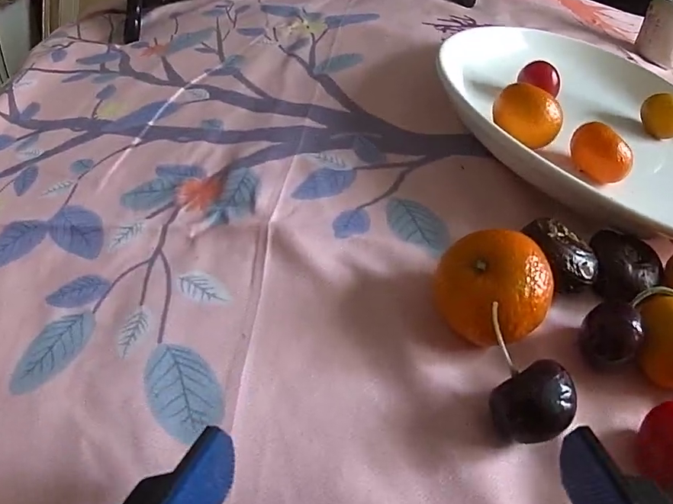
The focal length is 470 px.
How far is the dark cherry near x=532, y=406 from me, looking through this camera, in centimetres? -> I'd say 14.5 centimetres.
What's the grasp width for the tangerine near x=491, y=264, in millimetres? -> Somewhere near 45 millimetres.
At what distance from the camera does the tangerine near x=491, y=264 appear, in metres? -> 0.164 metres, roughly.
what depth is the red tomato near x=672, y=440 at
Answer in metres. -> 0.142 metres from the camera.
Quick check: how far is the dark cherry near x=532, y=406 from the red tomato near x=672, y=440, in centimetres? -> ~5.7 centimetres
